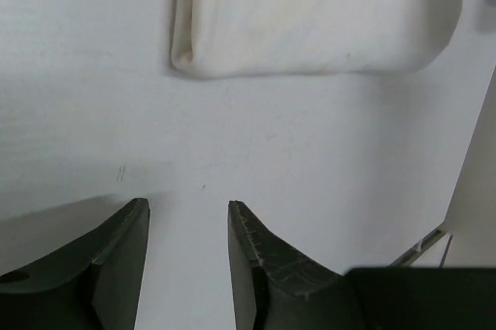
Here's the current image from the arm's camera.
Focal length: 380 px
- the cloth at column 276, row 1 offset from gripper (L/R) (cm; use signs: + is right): 4.1
